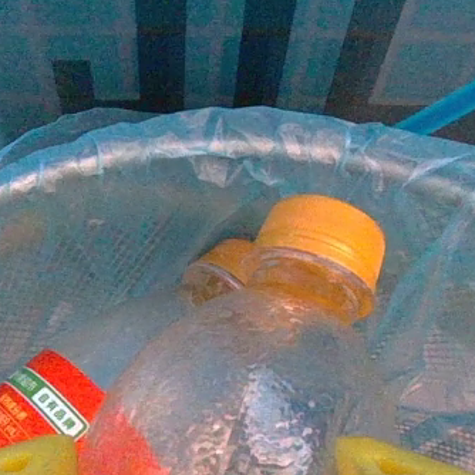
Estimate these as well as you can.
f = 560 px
Would you say the red-labelled bottle at (0, 423) sits to the right of the claw?

No

Toward which side of the frame must the red-labelled bottle at (0, 423) be moved to get to the orange cap at (317, 241)? Say left or right.

Right

On screen, relative to the red-labelled bottle at (0, 423), is the orange cap at (317, 241) up or down?

Up

Is advancing the gripper 10cm too little to take its fingertips up to the orange cap at (317, 241)?

No

